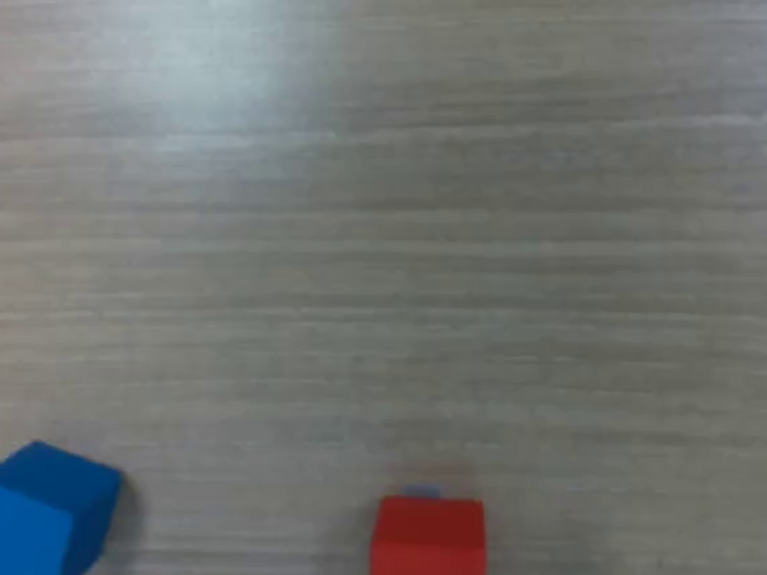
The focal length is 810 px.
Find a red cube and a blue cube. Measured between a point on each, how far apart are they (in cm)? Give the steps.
Red cube: pixel (429, 562), depth: about 17.7 cm
Blue cube: pixel (37, 522), depth: about 18.5 cm
Gap in the image plane: about 8.8 cm
Depth gap = 18.5 - 17.7 = 0.8 cm
Total distance = sqrt(gap in the image plane^2 + depth gap^2) = sqrt(8.8^2 + 0.8^2) = 8.8 cm
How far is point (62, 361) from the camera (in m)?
0.206
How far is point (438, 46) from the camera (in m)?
0.182
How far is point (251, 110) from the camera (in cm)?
18.9
